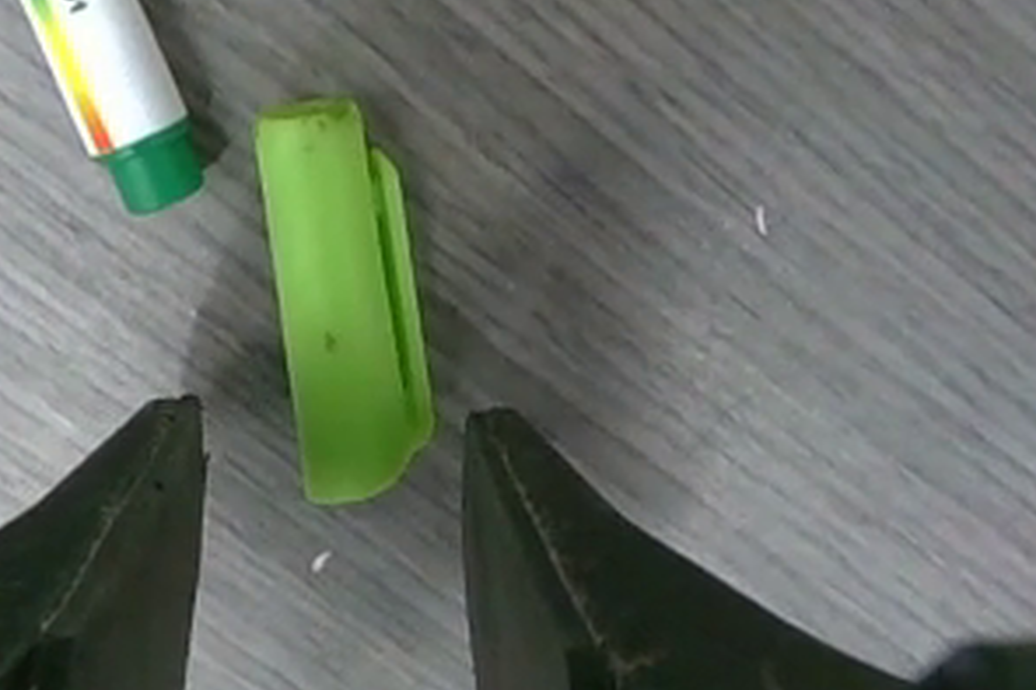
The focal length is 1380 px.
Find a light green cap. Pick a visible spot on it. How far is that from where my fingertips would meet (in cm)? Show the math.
Where the fingertips would meet: at (328, 426), depth ≈ 14.9 cm
Light green cap: at (348, 295), depth ≈ 14.3 cm
Forward = object depth − fingertip depth = 14.3 − 14.9 = -0.6 cm
Right of the fingertips ≈ 0.2 cm
Down from the fingertips ≈ -1.4 cm
Total distance = √(forward² + right² + down²) = √((-0.6)² + 0.2² + (-1.4)²) = 1.5 cm
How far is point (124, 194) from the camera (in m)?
0.141
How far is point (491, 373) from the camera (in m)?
0.152
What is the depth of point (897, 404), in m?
0.149
